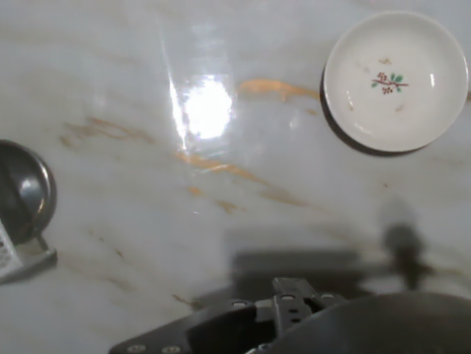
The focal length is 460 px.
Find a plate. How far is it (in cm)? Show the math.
Pixel: (395, 77)
Opposite edges: (323, 82), (467, 82)
Size in the image = 467 − 323 = 144 px
Real size ≈ 10.3 cm
Distance = focal length × real size / size in the image = 460 × 10.3 / 144 = 32.9 cm
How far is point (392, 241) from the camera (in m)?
0.35
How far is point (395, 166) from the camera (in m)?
0.35
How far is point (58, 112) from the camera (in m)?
0.36
